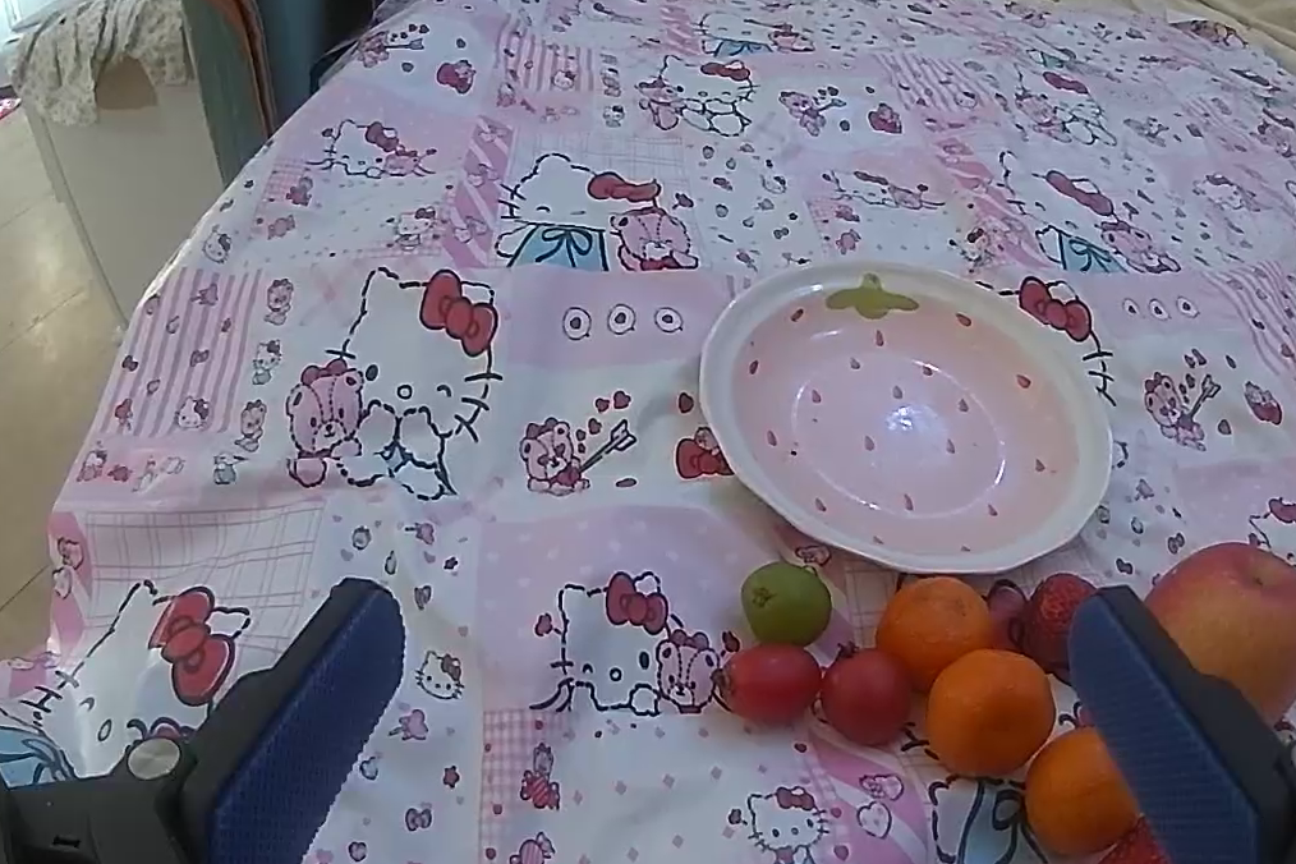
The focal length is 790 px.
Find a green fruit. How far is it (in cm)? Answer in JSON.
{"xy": [787, 602], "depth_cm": 26.9}
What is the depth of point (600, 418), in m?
0.349
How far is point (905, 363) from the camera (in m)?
0.412
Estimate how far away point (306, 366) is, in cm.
33.2
